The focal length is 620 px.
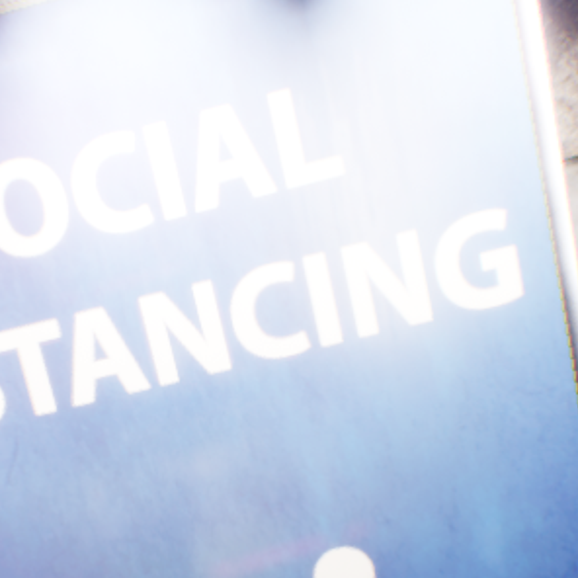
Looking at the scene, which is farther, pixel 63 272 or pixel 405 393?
pixel 405 393

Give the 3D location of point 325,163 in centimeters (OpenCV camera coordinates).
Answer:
(10, -37, 209)

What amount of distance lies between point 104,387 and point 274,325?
593 millimetres

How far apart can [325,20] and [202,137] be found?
0.50m

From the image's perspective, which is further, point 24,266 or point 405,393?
point 405,393

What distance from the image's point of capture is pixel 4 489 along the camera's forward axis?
6.27 ft

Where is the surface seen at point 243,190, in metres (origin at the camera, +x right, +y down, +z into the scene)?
(-0.16, -0.30, 2.06)

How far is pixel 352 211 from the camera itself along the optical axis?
6.88 ft

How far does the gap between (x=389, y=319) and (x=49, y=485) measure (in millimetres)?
1251

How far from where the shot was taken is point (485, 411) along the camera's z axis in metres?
2.13

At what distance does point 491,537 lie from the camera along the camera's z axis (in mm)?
2118

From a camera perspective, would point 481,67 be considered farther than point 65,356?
Yes

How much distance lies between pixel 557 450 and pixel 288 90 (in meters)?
1.45

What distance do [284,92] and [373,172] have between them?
1.22 feet

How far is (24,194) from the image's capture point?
196 centimetres

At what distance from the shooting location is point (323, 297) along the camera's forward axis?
2.08 meters

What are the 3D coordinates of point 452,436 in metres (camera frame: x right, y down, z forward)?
(0.53, 0.50, 2.11)

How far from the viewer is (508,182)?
7.10 ft

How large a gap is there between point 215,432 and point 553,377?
1110 millimetres

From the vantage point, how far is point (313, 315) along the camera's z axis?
2068 mm

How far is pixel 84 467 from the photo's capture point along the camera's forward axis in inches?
76.7
